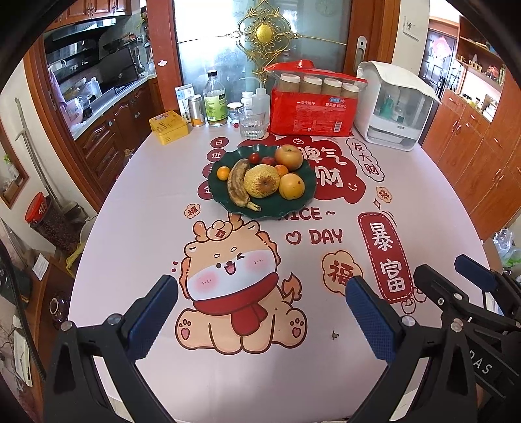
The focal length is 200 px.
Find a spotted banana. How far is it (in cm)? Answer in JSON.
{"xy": [237, 186], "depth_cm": 39.8}
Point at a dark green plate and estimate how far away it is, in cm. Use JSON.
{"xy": [293, 208], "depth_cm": 38.8}
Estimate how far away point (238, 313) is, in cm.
29.0
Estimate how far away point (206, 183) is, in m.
0.459
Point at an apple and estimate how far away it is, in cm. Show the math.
Position in the image: (288, 157)
Opposite edges: (276, 149), (302, 164)
Size in pixels = sqrt((302 - 276)^2 + (164 - 149)^2) = 30 px
True size ≈ 6.8 cm
Depth = focal length * true size / size in pixels = 200 * 6.8 / 30 = 45.3 cm
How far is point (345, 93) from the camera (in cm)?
47.3
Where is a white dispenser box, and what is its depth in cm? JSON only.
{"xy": [391, 107], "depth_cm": 47.6}
